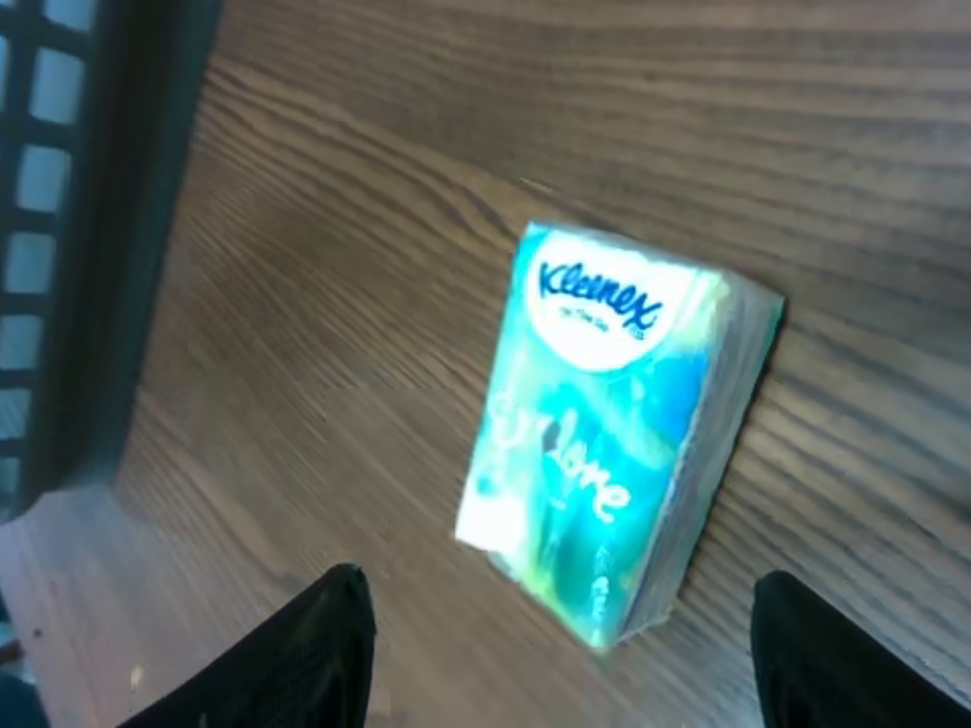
1. what sideways move puts the gripper in line with the teal Kleenex pack located at column 636, row 334, in cm?
right by 1.0
2. What is the remaining forward travel for the fingers to reach the teal Kleenex pack located at column 636, row 334, in cm? Digits only.
4.0
